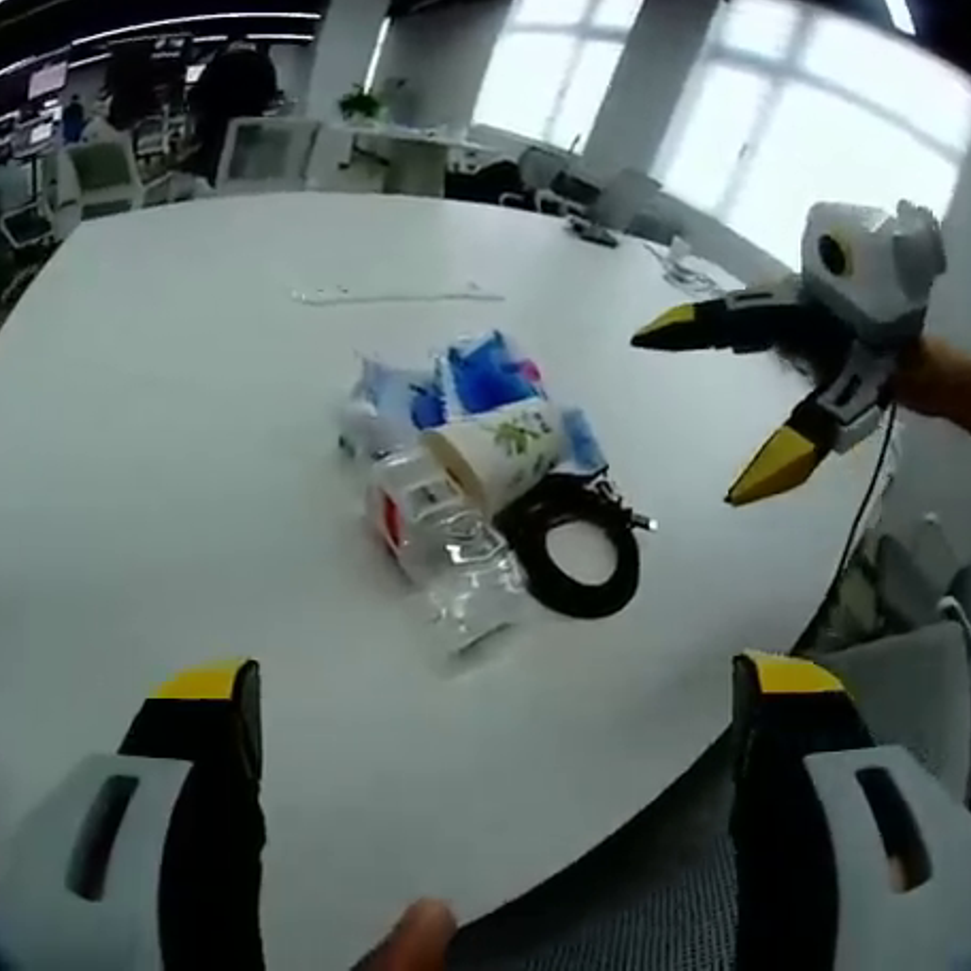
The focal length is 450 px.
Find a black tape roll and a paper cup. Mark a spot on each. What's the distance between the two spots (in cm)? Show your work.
Black tape roll: pixel (563, 497), depth ~ 35.3 cm
Paper cup: pixel (497, 454), depth ~ 27.4 cm
Difference across the image ~ 6.3 cm
Depth difference = 35.3 - 27.4 = 7.9 cm
Total distance = sqrt(difference across the image**2 + depth difference**2) = sqrt(6.3**2 + 7.9**2) = 10.1 cm
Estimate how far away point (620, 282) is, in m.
0.89
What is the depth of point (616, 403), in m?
0.50
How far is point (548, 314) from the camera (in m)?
0.63
